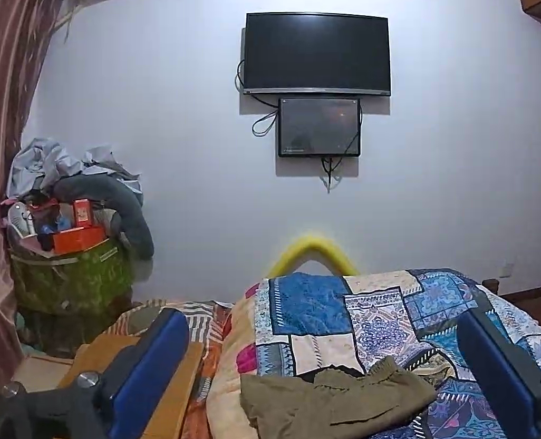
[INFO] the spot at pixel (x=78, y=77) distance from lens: 156 cm
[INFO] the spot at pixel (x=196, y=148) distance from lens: 161 cm
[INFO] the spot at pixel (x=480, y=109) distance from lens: 151 cm
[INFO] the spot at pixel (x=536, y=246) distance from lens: 165 cm
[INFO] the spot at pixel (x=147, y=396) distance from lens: 9 cm
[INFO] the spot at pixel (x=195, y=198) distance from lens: 166 cm
